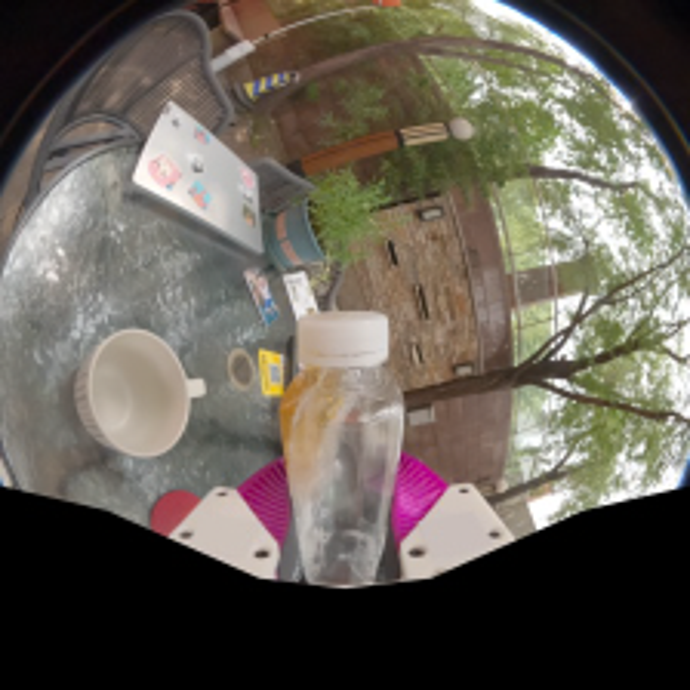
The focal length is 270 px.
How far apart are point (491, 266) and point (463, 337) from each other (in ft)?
3.474

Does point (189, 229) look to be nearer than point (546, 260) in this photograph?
Yes

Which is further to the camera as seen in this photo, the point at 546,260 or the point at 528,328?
the point at 528,328

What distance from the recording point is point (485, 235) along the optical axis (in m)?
2.973

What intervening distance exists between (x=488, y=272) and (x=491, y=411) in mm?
2312

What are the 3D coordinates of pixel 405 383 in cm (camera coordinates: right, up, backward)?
(86.3, -59.2, -389.7)

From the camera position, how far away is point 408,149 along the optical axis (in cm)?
218.9

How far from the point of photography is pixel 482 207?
2.832m

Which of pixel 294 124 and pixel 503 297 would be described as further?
pixel 503 297

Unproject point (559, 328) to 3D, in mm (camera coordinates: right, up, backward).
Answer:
(3334, 242, -3221)

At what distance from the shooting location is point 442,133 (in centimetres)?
179.3

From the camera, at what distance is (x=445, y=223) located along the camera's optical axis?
2936 millimetres

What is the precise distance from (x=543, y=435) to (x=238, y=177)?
5792 mm

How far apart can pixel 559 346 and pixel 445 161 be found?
3.032m

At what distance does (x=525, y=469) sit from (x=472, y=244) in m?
4.795

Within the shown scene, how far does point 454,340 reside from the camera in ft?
11.554

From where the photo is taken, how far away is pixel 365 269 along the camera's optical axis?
3.327 m

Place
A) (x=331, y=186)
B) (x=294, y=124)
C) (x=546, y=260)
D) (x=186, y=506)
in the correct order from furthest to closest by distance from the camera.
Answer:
(x=546, y=260), (x=294, y=124), (x=331, y=186), (x=186, y=506)

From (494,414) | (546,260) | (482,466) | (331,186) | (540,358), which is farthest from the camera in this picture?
(482,466)

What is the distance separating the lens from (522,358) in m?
3.545

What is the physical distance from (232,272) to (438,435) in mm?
4632

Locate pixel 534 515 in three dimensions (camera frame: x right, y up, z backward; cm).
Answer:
(378.1, -347.5, -344.1)

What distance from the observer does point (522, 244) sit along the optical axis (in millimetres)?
2900
